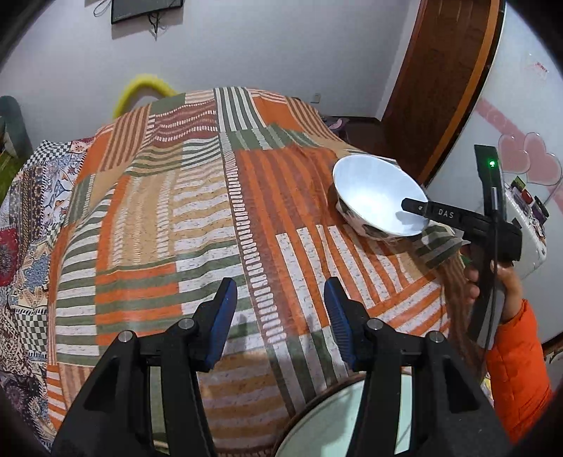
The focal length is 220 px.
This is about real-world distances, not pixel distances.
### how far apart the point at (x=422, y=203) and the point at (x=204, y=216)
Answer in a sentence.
The distance of the point at (x=422, y=203) from the point at (x=204, y=216) is about 0.275 m.

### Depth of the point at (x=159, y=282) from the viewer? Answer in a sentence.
In this image, the depth of the point at (x=159, y=282) is roughly 0.203 m.

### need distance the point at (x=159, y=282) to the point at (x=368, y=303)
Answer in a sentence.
The 3D distance between the point at (x=159, y=282) and the point at (x=368, y=303) comes to 0.229 m.

